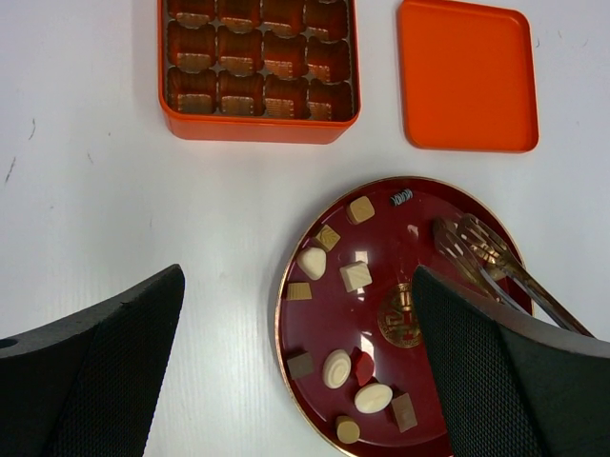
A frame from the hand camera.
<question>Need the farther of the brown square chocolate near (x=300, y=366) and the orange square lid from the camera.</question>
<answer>the orange square lid</answer>
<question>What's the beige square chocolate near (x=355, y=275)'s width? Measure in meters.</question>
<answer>0.028 m</answer>
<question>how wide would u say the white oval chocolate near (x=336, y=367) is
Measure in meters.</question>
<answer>0.027 m</answer>
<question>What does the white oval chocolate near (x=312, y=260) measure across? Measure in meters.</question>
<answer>0.032 m</answer>
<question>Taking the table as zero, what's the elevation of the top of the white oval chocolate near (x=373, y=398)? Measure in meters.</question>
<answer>0.020 m</answer>
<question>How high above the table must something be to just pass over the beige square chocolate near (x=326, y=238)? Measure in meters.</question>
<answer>0.018 m</answer>
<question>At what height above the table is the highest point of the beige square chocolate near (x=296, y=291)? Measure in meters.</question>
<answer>0.016 m</answer>
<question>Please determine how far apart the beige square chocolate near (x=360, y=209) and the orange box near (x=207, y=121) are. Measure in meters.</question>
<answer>0.177 m</answer>
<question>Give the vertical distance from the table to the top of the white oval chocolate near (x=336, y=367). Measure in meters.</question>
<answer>0.017 m</answer>
